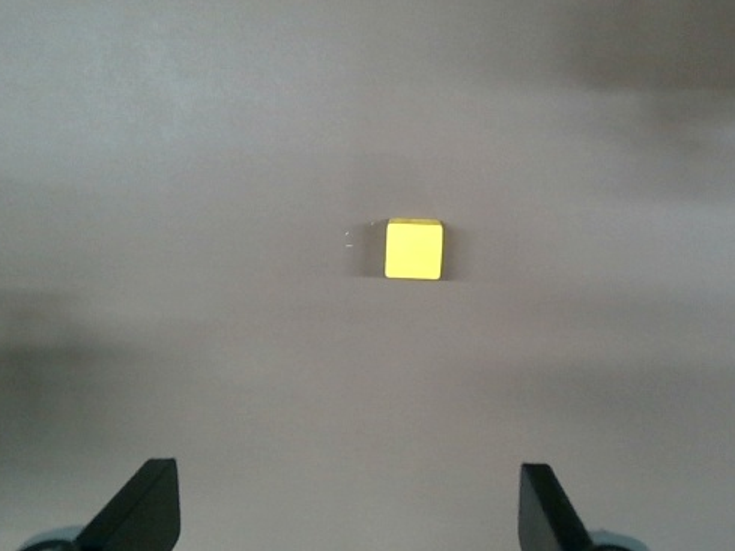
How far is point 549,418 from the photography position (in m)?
0.60

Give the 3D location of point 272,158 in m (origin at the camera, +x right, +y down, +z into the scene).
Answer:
(-0.091, -0.113, 0.565)

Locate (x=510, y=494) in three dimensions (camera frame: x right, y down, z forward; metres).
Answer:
(0.153, 0.235, 0.618)

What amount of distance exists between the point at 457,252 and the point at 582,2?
0.846 feet

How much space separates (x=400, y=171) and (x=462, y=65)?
0.374ft

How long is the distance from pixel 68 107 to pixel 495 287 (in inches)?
17.78

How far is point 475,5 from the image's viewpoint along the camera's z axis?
524 mm

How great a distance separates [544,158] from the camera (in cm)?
54.6

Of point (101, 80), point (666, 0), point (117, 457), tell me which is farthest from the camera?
point (117, 457)

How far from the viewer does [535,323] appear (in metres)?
0.58

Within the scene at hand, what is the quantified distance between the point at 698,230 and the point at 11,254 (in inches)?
27.03

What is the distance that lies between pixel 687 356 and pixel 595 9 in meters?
0.35

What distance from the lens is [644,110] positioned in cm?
53.1

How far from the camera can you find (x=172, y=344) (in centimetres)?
61.1

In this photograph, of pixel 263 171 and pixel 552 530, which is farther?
pixel 263 171

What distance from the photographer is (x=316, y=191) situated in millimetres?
568

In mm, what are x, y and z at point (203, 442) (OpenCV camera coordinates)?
(-174, 178, 631)

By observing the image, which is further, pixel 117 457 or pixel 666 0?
pixel 117 457

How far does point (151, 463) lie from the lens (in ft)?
0.52

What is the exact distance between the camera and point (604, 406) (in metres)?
0.59

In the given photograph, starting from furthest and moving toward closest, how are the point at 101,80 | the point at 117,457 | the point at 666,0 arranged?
1. the point at 117,457
2. the point at 101,80
3. the point at 666,0

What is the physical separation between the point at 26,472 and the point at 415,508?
1.405 ft

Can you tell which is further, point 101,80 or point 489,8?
point 101,80
